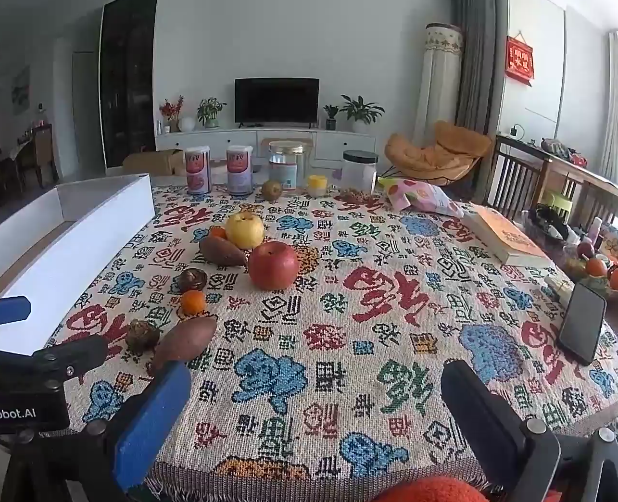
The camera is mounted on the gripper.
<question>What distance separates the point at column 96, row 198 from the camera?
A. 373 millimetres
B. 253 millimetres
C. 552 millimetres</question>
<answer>C.</answer>
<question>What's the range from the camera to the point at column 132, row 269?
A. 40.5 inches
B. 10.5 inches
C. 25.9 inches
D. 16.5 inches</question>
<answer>D.</answer>
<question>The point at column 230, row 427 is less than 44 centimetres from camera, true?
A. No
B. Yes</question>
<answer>B.</answer>
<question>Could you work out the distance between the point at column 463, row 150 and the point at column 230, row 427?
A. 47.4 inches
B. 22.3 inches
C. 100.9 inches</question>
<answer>C.</answer>
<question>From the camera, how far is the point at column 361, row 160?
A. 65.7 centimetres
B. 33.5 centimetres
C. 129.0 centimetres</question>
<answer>A.</answer>
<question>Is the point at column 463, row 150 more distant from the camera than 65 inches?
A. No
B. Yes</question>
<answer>B.</answer>
